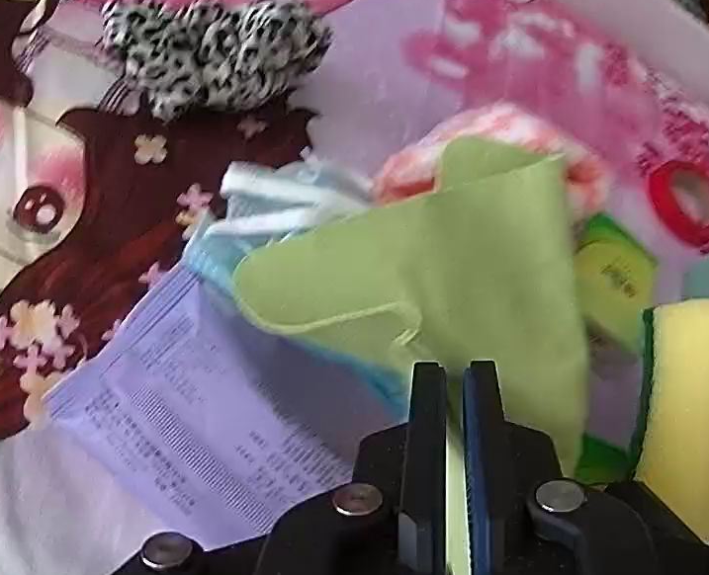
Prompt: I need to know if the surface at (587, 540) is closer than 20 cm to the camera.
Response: yes

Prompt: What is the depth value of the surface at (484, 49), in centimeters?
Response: Around 30.3 cm.

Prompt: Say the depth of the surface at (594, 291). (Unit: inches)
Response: Around 9.3 in.

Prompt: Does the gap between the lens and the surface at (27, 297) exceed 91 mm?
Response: yes

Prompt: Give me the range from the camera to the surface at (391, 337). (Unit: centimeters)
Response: Looks like 16.3 cm.

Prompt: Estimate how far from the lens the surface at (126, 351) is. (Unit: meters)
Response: The depth is 0.170 m.

